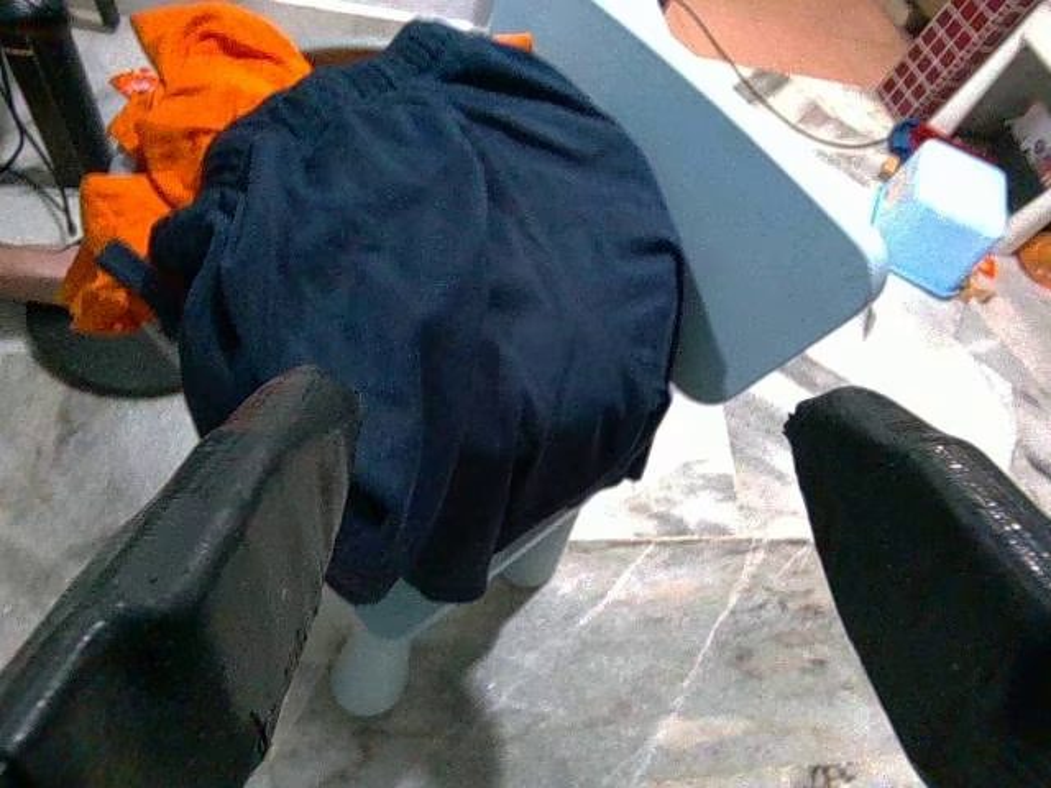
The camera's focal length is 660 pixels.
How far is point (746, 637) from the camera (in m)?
0.943
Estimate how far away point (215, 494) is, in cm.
6.4
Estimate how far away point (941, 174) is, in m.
1.428
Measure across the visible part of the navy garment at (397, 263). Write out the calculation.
Physical span ≈ 28.9 cm
Edges: (271, 99), (580, 499)
Span in pixels = √((580 - 271)² + (499 - 99)²) = 505 px
